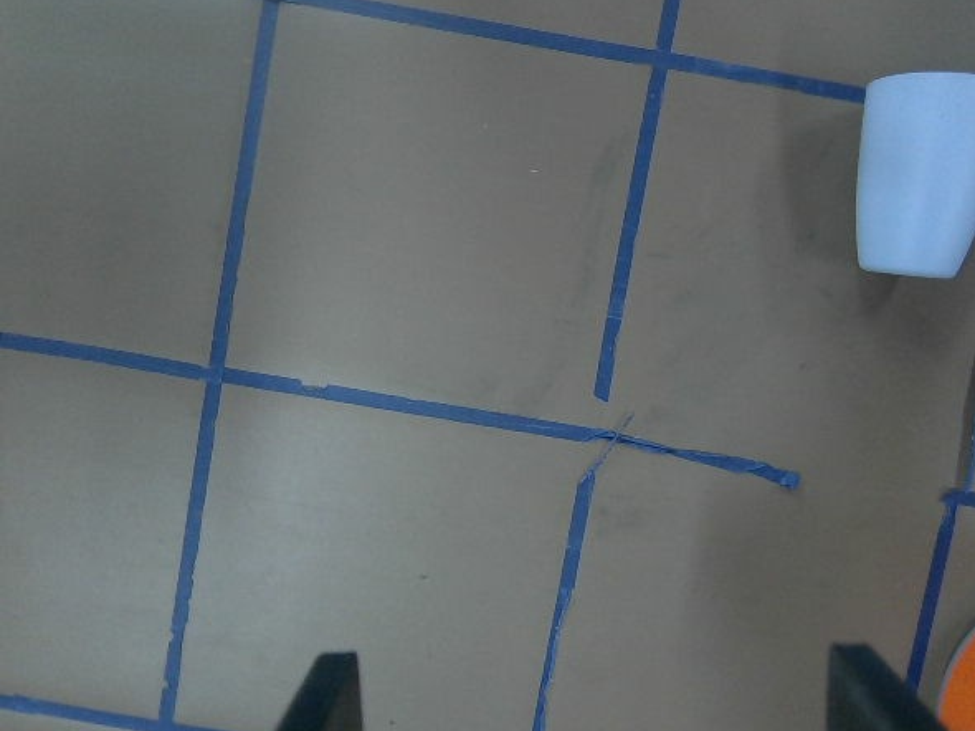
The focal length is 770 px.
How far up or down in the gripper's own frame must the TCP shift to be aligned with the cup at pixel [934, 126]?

up 17.4 cm

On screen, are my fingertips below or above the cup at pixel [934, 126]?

below

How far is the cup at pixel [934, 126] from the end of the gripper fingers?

38.7 cm

